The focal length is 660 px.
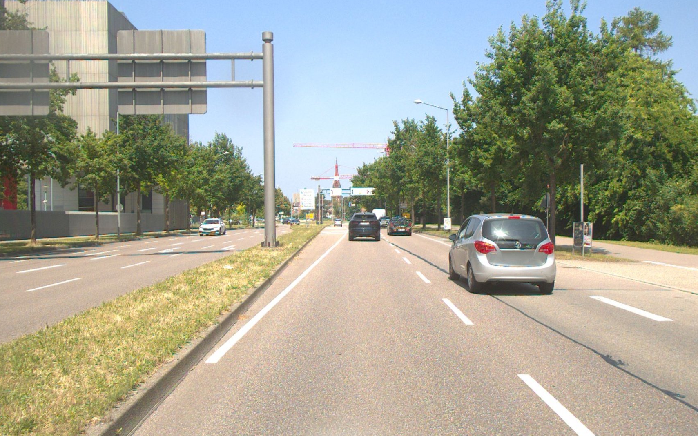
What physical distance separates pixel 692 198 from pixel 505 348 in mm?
29560

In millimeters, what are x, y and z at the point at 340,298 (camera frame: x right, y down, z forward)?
(-166, 1441, 12404)

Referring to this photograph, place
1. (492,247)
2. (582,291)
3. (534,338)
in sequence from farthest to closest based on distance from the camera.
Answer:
1. (582,291)
2. (492,247)
3. (534,338)

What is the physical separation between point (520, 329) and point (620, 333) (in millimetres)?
1303

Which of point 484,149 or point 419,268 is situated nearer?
point 419,268

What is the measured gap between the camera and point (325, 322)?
957cm

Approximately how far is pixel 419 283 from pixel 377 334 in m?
6.65

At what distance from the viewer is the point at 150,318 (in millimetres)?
8269

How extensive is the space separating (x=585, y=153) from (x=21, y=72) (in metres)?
22.1

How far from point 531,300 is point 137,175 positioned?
155 ft

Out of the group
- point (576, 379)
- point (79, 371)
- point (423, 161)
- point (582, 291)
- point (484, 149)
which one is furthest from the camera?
point (423, 161)

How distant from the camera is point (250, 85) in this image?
24540 mm

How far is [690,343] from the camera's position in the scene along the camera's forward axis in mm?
8155

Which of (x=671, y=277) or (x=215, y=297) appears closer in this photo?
(x=215, y=297)

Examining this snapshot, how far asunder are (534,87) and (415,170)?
30679mm

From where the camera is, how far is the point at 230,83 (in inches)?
965

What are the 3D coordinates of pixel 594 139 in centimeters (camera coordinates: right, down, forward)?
(1008, -309, 2686)

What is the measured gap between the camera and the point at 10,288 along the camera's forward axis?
49.3 ft

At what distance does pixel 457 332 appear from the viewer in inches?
350

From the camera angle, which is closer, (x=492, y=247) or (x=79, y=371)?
(x=79, y=371)

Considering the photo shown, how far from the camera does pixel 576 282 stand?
15.5 meters

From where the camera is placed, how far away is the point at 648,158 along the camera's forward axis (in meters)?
37.6

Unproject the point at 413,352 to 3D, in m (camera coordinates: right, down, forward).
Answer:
(0.73, 1.47, 7.51)
